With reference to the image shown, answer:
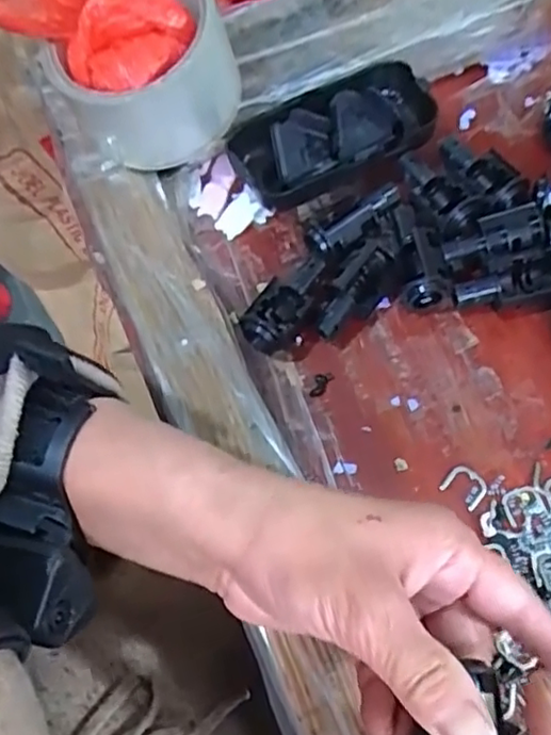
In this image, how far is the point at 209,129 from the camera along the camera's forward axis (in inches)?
14.01

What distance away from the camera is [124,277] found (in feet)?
1.150

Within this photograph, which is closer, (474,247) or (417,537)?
(417,537)

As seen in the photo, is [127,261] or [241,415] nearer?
[241,415]

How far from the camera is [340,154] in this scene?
38.6 centimetres

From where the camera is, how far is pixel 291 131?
380 mm

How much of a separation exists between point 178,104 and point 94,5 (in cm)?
5.6

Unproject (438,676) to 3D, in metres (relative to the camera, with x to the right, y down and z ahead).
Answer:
(0.046, 0.088, 0.178)

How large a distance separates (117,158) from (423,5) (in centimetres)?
19.0

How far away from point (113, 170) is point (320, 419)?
0.175 metres

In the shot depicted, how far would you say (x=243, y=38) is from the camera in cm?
40.1

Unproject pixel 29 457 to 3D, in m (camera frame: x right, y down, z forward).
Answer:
(-0.082, 0.032, 0.232)

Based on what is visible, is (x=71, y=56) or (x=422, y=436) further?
(x=71, y=56)

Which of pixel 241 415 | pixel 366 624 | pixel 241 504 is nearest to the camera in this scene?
pixel 366 624

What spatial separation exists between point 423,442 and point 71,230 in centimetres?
70.8

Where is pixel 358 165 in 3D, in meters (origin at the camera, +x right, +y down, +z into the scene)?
(0.045, -0.103, 0.370)

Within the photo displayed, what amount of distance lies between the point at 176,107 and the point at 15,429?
184mm

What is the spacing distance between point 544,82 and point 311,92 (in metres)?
0.141

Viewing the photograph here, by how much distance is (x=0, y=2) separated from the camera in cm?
33.4

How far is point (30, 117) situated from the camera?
75.8 centimetres

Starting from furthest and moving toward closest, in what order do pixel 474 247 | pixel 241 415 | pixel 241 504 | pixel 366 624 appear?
pixel 474 247 → pixel 241 415 → pixel 241 504 → pixel 366 624

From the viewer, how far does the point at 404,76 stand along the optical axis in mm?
399

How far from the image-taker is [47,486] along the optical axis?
236 mm
